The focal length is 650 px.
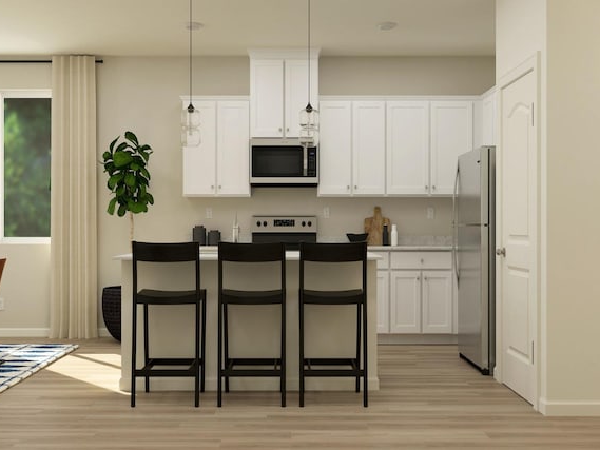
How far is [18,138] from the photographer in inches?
279

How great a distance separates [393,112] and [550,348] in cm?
337

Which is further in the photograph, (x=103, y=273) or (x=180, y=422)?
(x=103, y=273)

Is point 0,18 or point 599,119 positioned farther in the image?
point 0,18

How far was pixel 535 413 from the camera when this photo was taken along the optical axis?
159 inches

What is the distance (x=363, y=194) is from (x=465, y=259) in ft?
5.01

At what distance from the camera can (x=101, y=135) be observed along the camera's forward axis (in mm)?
6984

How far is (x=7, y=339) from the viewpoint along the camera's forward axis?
667cm

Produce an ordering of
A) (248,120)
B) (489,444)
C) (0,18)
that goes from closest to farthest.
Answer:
(489,444)
(0,18)
(248,120)

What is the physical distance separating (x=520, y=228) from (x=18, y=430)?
3.40 metres

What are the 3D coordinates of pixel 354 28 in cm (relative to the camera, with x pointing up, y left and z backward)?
(182, -51, -603)

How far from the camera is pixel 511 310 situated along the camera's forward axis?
4585 mm

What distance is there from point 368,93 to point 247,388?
3712 mm

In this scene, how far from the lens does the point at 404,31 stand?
20.0 ft

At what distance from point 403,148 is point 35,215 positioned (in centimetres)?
406

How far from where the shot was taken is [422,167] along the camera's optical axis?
6.72 m

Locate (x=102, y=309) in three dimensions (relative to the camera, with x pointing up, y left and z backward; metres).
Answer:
(-0.86, 2.01, -6.56)

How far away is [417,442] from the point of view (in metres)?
3.48

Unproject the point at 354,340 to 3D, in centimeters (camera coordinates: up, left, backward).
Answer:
(-82, -39, -459)

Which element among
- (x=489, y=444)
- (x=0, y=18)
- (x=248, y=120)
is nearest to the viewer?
(x=489, y=444)

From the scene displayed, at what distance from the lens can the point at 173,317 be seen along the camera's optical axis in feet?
14.9

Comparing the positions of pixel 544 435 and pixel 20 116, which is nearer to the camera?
pixel 544 435

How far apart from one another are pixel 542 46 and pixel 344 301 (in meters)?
2.04
